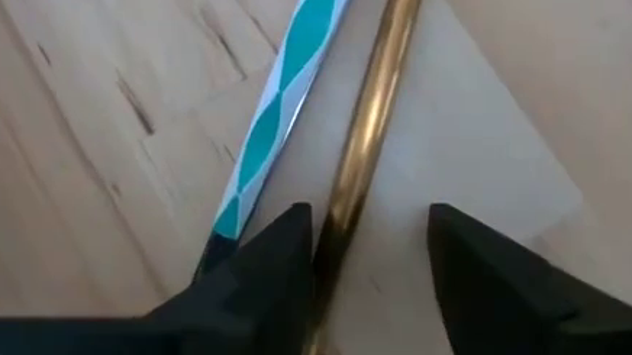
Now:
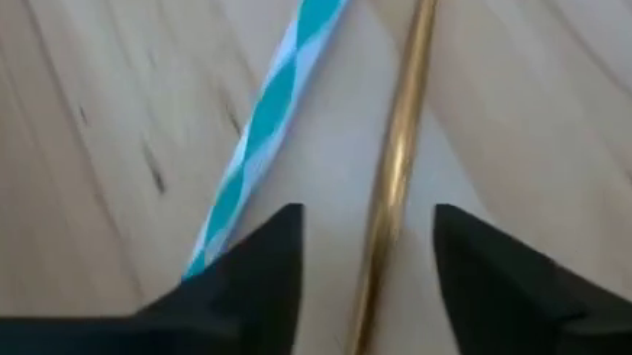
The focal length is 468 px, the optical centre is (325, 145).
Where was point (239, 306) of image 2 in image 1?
on the gripper
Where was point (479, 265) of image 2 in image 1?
on the gripper
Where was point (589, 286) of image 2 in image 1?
on the gripper
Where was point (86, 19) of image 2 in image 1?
out of view
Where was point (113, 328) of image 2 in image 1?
on the gripper
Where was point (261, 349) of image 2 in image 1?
on the gripper
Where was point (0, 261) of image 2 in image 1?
out of view
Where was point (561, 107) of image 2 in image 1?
out of view
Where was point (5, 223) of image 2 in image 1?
out of view
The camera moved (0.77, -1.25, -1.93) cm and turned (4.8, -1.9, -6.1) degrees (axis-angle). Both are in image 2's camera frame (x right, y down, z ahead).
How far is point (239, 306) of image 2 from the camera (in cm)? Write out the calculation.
Match in image 1: it moves with the camera, so can't triangulate
Depth ≈ 6.1 cm
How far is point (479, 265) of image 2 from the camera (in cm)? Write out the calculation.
Match in image 1: it moves with the camera, so can't triangulate
Depth ≈ 7.8 cm
